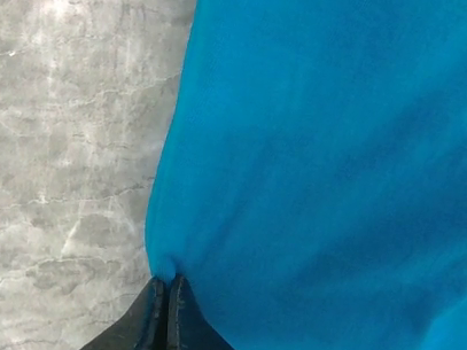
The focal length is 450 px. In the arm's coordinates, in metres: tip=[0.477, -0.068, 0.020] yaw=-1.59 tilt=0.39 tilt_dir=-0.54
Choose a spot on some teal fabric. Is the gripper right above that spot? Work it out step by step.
Teal fabric: pixel (344, 210)
Where the gripper would land: (167, 285)
Offset right in the image ~ 0.058 m
Offset up in the image ~ 0.024 m
Image right, in the arm's axes = (cos(yaw), sin(yaw)) = (cos(-1.59), sin(-1.59)) = (-0.019, -1.000)
Image up, in the arm's axes = (-sin(yaw), cos(yaw)) = (1.000, -0.019)
Move = offset right * image right + offset up * image up = 0.058 * (-0.019, -1.000) + 0.024 * (1.000, -0.019) = (0.023, -0.058) m
Goal = tip + move = (0.477, -0.068) + (0.023, -0.058) = (0.500, -0.126) m
Distance to move = sqrt(0.023**2 + (-0.058)**2) = 0.062 m
Lined up (within 0.02 m)? 0.062 >= 0.02, so no
